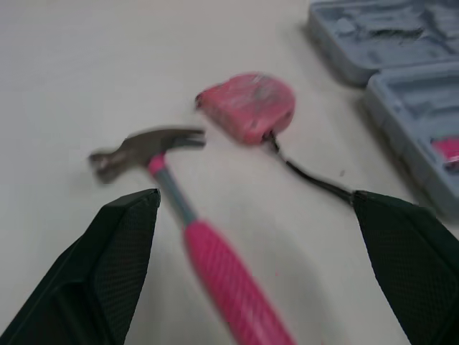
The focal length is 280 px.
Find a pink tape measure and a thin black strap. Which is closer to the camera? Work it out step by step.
Pink tape measure: at (252, 106), depth: about 18.6 cm
Thin black strap: at (332, 188), depth: about 16.2 cm
Compare the depths: 16.2 < 18.6
Closer: thin black strap
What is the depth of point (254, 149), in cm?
18.0
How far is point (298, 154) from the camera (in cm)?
17.9
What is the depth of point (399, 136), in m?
0.181
